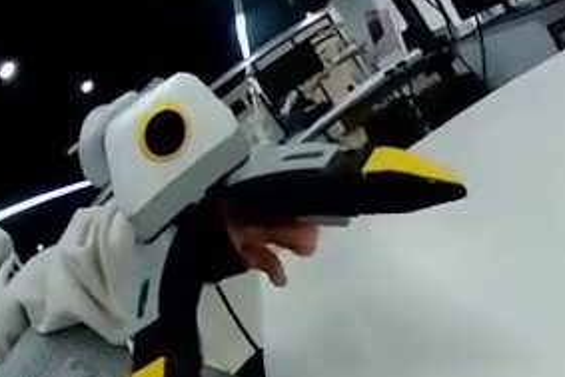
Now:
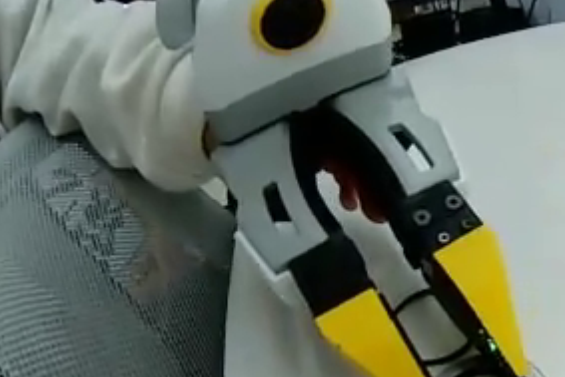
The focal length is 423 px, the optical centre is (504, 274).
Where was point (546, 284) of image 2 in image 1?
out of view
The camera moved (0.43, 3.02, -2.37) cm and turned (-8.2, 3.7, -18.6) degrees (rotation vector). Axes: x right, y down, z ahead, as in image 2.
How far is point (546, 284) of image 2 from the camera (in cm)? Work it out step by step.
Match in image 1: out of view, so can't triangulate
Depth by eye ~ 18.2 cm
